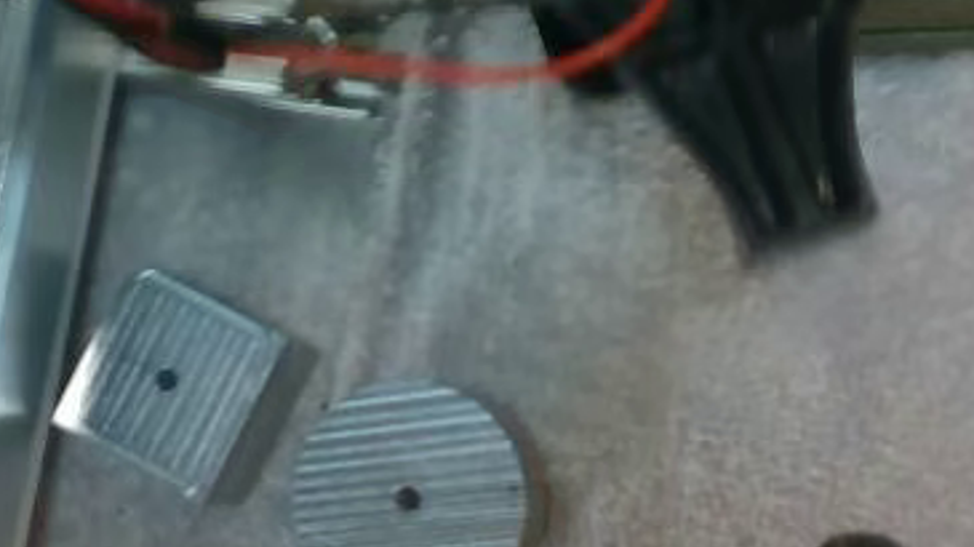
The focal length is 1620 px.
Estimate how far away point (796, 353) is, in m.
0.343
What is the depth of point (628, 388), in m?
0.351
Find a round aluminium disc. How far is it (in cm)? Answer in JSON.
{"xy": [414, 494], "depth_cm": 33.1}
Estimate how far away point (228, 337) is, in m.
0.345
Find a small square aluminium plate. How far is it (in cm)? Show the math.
Pixel: (182, 382)
Edges: (94, 339), (272, 436)
Span in the image = sqrt((272 - 94)^2 + (436 - 339)^2) = 203 px
Physical span: about 4.4 cm
Distance from the camera = focal length * physical span / span in the image = 1620 * 4.4 / 203 = 35.1 cm
